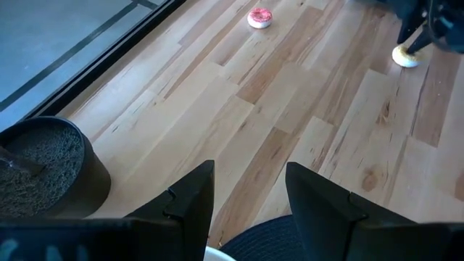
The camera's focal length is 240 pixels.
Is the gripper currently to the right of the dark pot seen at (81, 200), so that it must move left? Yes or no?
Yes

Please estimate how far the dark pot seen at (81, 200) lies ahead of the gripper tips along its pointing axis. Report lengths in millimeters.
Around 123 millimeters forward.

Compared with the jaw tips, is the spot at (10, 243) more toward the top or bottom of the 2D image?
The spot at (10, 243) is nearer the bottom of the 2D image than the jaw tips.

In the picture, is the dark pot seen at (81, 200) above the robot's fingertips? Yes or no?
No.

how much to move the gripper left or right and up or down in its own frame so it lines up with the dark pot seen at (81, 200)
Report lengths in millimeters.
Move 182 millimeters left and 106 millimeters down.

